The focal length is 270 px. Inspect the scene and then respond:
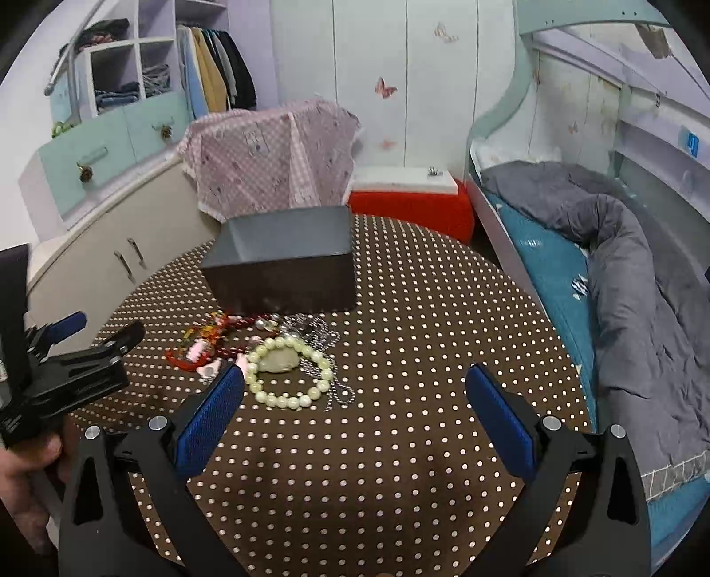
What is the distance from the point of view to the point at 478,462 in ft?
0.494

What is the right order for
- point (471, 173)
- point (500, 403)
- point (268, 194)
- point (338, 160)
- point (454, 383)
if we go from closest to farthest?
point (500, 403)
point (454, 383)
point (268, 194)
point (338, 160)
point (471, 173)

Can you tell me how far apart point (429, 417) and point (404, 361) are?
0.179 feet

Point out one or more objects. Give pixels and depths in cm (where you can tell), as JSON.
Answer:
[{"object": "grey box", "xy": [284, 262], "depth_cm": 22.5}, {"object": "pearl bracelet", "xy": [289, 373]}]

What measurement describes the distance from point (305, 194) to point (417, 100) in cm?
96.8

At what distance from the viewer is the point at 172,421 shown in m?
0.064

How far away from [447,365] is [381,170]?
147.9cm

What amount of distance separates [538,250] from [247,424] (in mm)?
978

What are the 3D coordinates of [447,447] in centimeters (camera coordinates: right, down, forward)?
(6.6, 11.2, 16.2)

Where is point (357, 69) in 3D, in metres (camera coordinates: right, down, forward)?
(0.023, -1.210, 1.154)

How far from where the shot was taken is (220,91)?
914 mm

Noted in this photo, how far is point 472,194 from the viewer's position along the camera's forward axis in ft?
4.531

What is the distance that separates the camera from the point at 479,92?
1.129 m

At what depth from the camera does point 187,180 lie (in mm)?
870

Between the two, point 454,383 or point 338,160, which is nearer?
point 454,383

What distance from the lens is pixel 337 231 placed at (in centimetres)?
24.9

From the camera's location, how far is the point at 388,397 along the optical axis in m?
0.198

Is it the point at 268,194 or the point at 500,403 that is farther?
the point at 268,194
